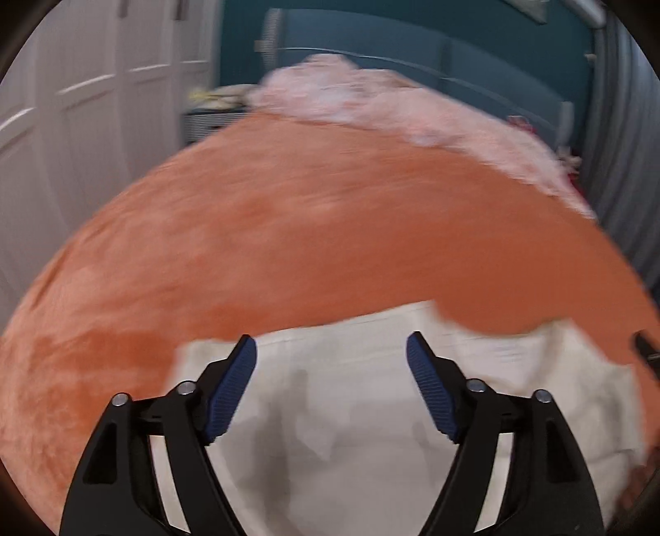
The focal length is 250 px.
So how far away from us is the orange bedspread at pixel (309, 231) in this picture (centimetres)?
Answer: 30.8 cm
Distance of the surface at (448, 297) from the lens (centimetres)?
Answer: 25.3 cm
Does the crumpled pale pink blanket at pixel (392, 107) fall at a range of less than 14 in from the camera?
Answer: no
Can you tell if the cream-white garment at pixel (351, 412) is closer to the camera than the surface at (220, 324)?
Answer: yes
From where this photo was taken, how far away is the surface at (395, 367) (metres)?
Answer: 0.160 m
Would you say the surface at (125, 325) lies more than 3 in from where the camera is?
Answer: yes
